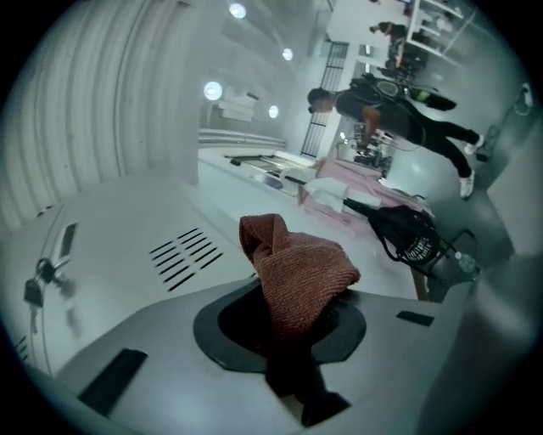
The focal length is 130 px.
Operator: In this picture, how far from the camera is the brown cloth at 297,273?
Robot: Approximately 7.3 centimeters.
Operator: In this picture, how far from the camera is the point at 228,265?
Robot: Approximately 11.8 centimeters.
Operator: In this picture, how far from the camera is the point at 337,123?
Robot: Approximately 354.4 centimeters.
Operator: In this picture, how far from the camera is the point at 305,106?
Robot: Approximately 368.4 centimeters.
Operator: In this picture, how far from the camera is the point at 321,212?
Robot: Approximately 97.5 centimeters.
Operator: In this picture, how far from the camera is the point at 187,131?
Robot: Approximately 83.6 centimeters.
